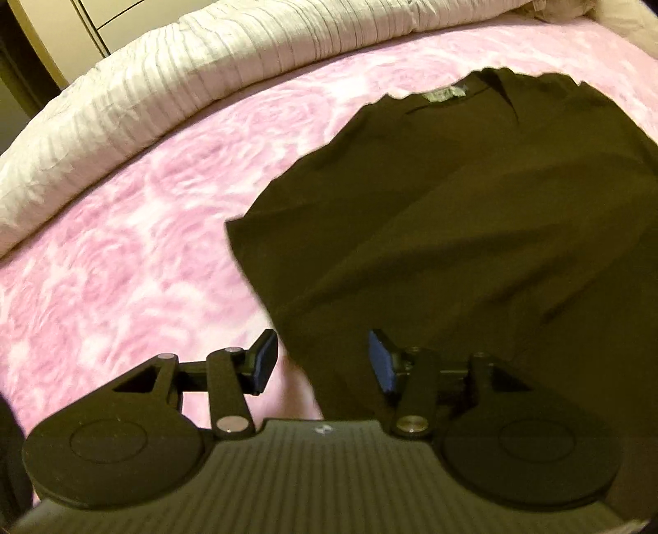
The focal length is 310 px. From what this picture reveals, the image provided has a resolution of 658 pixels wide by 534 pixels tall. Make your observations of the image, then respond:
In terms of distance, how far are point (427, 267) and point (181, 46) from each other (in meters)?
0.371

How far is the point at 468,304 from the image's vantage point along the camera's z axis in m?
0.153

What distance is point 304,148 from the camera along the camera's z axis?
25.4cm

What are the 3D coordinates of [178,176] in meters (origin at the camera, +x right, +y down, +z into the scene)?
(-0.152, -0.100, 0.277)

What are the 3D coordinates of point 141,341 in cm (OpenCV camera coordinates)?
(-14.1, 5.1, 20.0)

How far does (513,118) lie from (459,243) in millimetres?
172

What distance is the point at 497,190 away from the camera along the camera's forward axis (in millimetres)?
184

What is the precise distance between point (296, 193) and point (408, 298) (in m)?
0.112

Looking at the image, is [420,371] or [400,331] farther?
[400,331]

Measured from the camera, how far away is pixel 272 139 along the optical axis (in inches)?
10.66

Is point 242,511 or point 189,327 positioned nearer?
point 242,511

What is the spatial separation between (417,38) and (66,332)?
22.49 inches

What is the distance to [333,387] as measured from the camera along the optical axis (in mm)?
148

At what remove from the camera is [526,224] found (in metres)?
0.167

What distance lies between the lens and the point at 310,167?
8.96 inches

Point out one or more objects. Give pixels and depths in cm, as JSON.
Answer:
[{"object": "rumpled pale grey-white duvet", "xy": [172, 82], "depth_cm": 27.0}, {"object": "pink rose-patterned bedspread", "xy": [123, 246], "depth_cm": 25.2}]

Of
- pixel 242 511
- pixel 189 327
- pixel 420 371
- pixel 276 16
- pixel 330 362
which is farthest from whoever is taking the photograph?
pixel 276 16

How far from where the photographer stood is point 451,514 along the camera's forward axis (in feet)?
0.120
